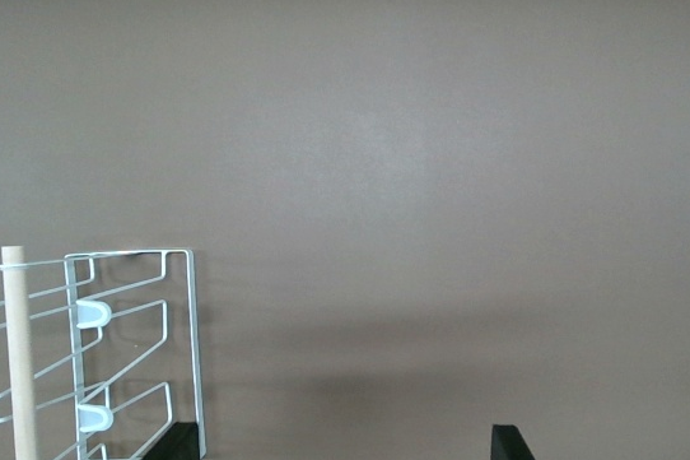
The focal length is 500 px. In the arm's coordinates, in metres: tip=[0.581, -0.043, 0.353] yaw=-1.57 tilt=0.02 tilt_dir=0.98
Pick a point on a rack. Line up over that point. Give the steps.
Rack: at (135, 356)
Where the gripper would land: (375, 279)
Offset right in the image ≈ -0.257 m
Offset up in the image ≈ -0.077 m
Image right, in the arm's axes = (cos(yaw), sin(yaw)) = (cos(-1.57), sin(-1.57)) = (0.001, -1.000)
Image up, in the arm's axes = (-sin(yaw), cos(yaw)) = (1.000, 0.001)
Move = offset right × image right + offset up × image up = -0.257 × (0.001, -1.000) + (-0.077) × (1.000, 0.001) = (-0.077, 0.257) m
Target = tip + move = (0.581, -0.043) + (-0.077, 0.257) = (0.504, 0.214) m
Length of the move = √((-0.077)² + 0.257²) = 0.268 m
Already lined up (within 0.02 m)? 0.268 ≥ 0.02, so no
